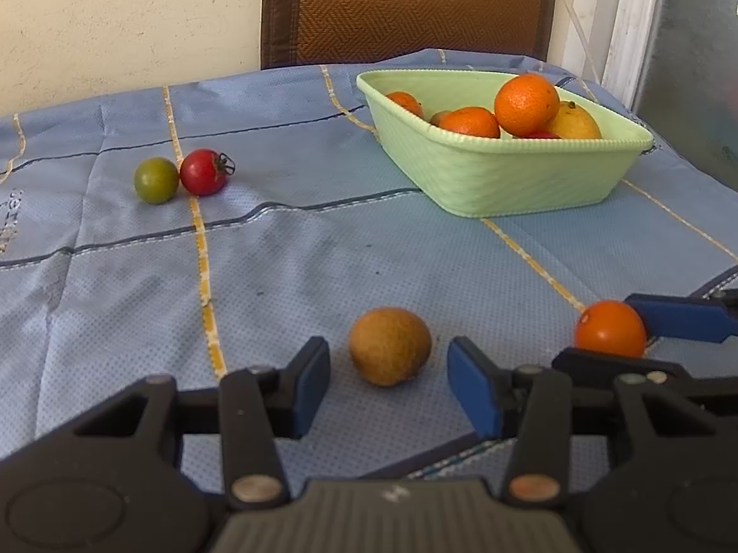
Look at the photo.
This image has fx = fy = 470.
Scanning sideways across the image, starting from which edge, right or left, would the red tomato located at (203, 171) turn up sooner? Left
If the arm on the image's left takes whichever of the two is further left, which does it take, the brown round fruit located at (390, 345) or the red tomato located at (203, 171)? The red tomato
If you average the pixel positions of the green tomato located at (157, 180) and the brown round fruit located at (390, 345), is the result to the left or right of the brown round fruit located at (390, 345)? Left
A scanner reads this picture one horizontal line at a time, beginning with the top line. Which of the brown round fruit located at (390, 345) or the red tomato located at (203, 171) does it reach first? The red tomato
